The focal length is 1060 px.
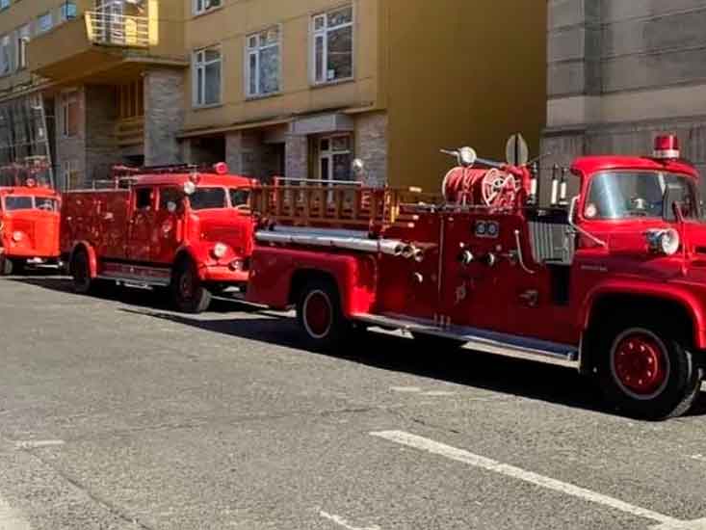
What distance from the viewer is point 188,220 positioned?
16.6 meters

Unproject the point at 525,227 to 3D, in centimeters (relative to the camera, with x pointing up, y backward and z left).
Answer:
(33, -955, -155)

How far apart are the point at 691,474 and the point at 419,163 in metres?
18.9

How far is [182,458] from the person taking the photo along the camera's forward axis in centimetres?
689

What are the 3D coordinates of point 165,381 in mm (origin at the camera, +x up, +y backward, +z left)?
(-1081, -9890, 1749)

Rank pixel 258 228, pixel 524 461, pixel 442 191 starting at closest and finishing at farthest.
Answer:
pixel 524 461
pixel 442 191
pixel 258 228

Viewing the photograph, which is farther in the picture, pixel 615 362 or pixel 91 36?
pixel 91 36

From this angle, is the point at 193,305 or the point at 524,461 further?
the point at 193,305

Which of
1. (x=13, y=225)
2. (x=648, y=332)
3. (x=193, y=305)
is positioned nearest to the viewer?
(x=648, y=332)

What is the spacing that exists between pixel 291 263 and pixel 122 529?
722 centimetres

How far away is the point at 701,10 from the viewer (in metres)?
17.5

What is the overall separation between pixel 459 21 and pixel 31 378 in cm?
1815

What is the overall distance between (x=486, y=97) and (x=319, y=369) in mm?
16937

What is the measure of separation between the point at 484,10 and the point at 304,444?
2068 cm

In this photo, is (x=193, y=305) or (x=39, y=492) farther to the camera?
(x=193, y=305)

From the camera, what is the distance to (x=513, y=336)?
962 cm

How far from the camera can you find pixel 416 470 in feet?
21.7

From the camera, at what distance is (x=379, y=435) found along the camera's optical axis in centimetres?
763

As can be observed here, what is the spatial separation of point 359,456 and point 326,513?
131 centimetres

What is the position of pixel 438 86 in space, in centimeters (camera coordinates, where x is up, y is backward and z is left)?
(425, -2529, -204)

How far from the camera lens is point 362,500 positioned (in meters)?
5.93

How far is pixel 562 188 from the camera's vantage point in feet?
30.8

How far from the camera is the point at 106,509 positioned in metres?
5.75
